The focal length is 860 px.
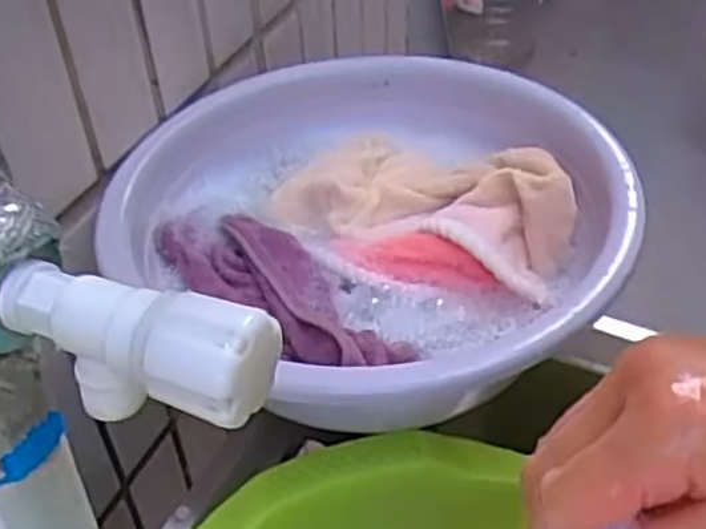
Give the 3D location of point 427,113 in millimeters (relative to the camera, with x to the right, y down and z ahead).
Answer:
(58, -117, 666)

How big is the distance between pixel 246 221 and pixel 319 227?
0.049 metres

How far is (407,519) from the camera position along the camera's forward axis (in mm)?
515

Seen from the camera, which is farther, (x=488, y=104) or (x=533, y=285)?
(x=488, y=104)

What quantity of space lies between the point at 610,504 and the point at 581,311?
0.681 feet

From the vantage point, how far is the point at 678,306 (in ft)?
5.585

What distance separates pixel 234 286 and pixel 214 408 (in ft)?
0.956

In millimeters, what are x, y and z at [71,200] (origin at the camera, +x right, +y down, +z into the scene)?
(-179, -41, 559)

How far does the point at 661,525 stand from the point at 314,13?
65.0 centimetres

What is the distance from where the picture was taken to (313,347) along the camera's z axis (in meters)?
0.481

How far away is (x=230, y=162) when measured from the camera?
0.636m

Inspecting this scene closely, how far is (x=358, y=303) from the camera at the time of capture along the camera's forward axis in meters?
0.532

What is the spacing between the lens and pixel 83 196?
56.4 cm

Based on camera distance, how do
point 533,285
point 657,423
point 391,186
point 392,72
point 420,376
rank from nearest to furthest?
1. point 657,423
2. point 420,376
3. point 533,285
4. point 391,186
5. point 392,72

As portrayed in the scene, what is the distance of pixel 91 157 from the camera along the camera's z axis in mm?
559

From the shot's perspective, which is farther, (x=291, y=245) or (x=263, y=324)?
(x=291, y=245)

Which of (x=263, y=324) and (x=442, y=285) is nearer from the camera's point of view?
(x=263, y=324)

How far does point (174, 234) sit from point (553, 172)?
24.9 centimetres

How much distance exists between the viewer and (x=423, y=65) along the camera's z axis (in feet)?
2.150

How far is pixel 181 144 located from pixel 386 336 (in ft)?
0.718

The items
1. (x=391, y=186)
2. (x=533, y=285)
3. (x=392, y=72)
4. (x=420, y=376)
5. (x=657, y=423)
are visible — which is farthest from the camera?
(x=392, y=72)

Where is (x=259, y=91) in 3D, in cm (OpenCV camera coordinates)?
(-7.0, -13.0, 65.2)

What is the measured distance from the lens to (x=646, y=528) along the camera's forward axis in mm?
247
